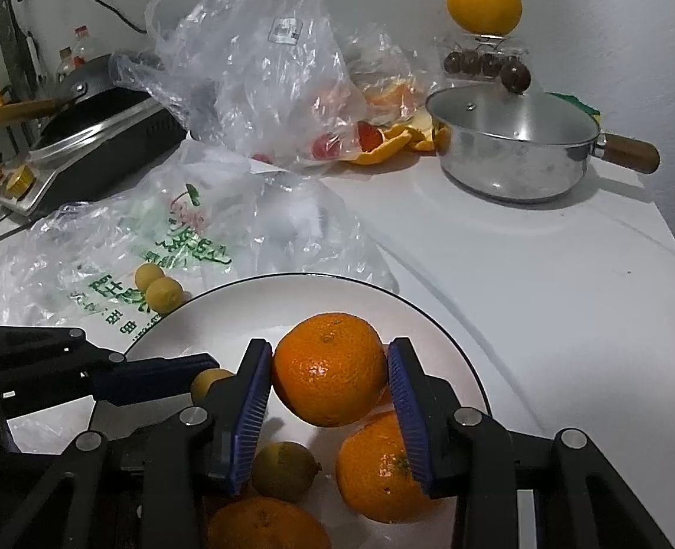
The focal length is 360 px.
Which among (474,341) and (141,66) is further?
(141,66)

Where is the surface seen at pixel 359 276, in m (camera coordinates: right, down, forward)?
(0.012, 0.001, 0.207)

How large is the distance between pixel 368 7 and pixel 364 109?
0.285 metres

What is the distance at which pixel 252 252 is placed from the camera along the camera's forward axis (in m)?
0.261

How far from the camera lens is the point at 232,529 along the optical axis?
0.094 metres

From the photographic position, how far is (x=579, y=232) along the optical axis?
245mm

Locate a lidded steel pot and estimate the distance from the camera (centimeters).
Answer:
(518,149), 23.7 centimeters

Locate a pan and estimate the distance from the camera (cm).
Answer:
(86, 107), 42.0 cm

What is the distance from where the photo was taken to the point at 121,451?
0.226ft

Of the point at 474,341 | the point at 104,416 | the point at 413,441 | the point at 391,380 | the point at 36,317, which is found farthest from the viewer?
the point at 36,317

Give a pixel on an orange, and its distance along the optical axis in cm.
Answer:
[328,376], 10.9 cm

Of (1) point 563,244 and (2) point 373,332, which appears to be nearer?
(2) point 373,332

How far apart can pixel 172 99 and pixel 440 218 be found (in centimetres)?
37.0

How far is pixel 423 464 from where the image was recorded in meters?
0.074

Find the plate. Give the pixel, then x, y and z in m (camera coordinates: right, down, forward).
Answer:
(228, 314), at (-0.059, 0.022, 0.192)

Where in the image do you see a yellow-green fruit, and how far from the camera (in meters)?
(284, 471), 0.121 meters

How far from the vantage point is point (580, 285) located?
20.7 cm

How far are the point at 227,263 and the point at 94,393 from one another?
0.529 feet

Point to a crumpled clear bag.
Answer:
(251,42)

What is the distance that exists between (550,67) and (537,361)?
49.5 cm

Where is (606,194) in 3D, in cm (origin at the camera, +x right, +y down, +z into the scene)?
(26.4, -7.3, 27.8)

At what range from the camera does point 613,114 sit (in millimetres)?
425

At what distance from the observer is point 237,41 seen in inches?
11.74
